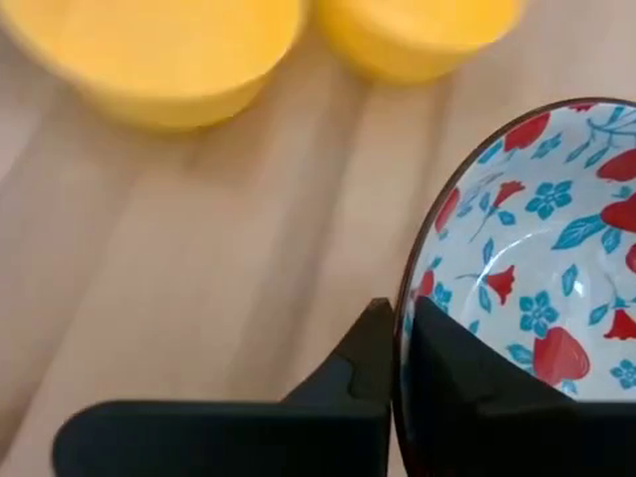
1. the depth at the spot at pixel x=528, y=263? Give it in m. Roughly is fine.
0.14 m
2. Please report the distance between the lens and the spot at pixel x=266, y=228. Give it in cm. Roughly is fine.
21 cm
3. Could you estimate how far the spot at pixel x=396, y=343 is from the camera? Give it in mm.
80 mm
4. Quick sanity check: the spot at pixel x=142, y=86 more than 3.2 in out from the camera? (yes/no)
yes
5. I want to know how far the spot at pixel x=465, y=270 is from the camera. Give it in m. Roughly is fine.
0.13 m
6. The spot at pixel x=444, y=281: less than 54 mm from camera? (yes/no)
no
